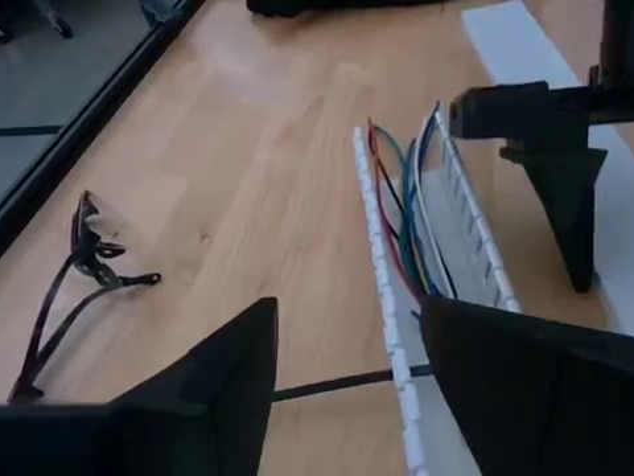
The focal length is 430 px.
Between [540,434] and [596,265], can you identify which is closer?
[540,434]

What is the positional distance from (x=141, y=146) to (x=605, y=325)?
0.359 m

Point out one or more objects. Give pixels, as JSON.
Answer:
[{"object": "cables", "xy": [408, 218]}, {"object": "white slotted strip", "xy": [386, 298]}]

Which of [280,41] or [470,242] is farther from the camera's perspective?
[280,41]

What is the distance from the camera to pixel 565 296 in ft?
0.694

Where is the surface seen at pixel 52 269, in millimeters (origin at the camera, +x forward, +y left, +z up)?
(300, 187, -22)

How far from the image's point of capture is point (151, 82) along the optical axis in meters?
0.446

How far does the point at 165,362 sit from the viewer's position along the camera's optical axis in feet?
0.764

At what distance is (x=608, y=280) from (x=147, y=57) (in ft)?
1.533

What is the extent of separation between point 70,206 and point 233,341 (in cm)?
32.2

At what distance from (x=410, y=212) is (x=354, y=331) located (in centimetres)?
8.3

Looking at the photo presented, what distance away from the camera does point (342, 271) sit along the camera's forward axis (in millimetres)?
247

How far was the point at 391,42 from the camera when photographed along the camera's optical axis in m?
0.395

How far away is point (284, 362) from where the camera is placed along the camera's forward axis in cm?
21.9

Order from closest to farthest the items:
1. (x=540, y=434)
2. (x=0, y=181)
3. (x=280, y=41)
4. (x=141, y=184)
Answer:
(x=540, y=434), (x=141, y=184), (x=280, y=41), (x=0, y=181)

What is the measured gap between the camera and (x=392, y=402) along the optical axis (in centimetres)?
19.5

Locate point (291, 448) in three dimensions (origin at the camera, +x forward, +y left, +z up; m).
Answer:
(0.191, 0.012, -0.095)

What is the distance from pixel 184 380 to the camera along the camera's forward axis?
6.3 centimetres
